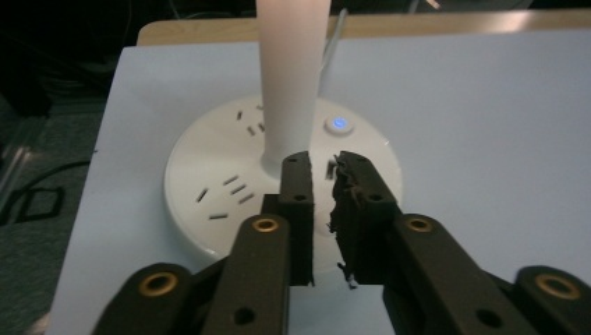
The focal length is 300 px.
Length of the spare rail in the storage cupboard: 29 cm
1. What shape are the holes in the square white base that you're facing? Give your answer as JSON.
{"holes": "narrow slots", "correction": "the white base is round, not square"}
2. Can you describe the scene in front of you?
A white device with a round, slotted base and a thick column rising from it sits on a pale tabletop. My dark gripper fingers reach in from the bottom of the view, in front of the base. To the left of the table, a dark floor area with a cable is visible.
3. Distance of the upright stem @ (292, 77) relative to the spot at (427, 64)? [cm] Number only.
22.0
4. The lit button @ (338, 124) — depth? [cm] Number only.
16.2
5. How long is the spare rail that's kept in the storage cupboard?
The spare rail is 29 cm long.
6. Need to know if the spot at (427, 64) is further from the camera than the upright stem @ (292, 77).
Yes.
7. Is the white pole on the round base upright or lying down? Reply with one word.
Upright
